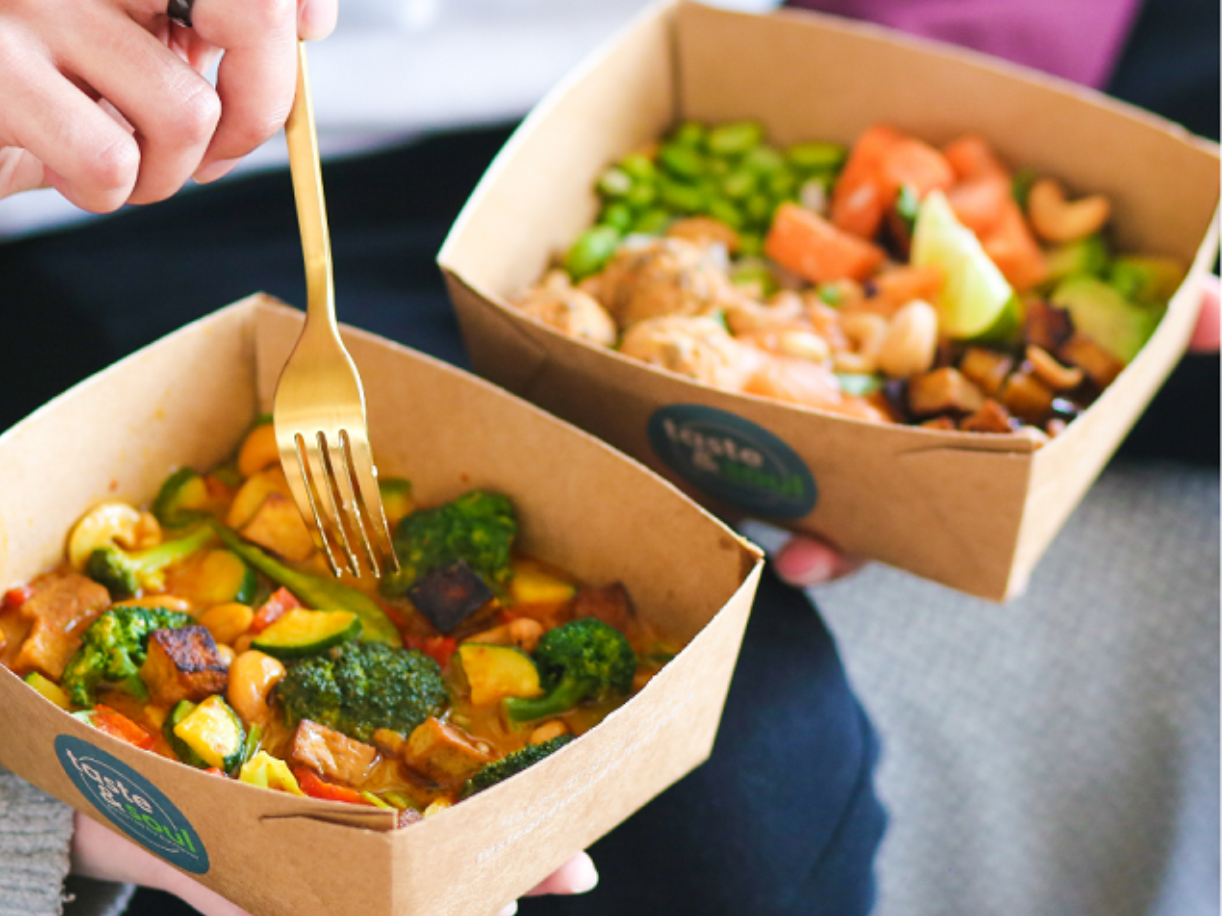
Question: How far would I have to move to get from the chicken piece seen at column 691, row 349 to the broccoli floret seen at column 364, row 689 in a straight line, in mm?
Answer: 129

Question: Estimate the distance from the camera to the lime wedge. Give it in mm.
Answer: 565

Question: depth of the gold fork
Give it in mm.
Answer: 477

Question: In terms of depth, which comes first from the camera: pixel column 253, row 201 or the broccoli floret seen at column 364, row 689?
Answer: broccoli floret seen at column 364, row 689

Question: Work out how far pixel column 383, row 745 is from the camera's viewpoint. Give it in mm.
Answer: 456

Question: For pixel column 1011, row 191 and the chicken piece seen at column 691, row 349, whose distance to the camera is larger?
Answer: pixel column 1011, row 191

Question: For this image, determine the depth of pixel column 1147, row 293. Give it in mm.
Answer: 593

